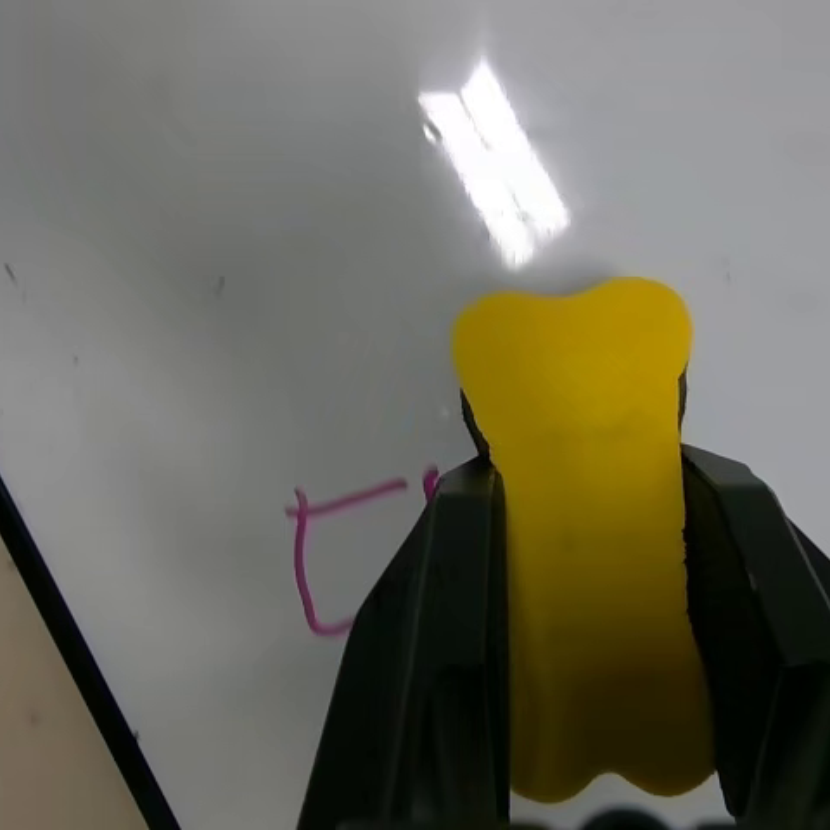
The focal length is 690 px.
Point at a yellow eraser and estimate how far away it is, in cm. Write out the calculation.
Pixel: (569, 379)
Edge pixels: (569, 297), (597, 775)
Apparent size = √((597 - 569)² + (775 - 297)²) = 479 px
True size ≈ 5.8 cm
Distance from the camera = focal length · true size / apparent size = 690 · 5.8 / 479 = 8.4 cm
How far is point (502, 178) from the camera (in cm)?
11.1
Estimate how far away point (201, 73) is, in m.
0.11
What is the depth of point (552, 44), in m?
0.11
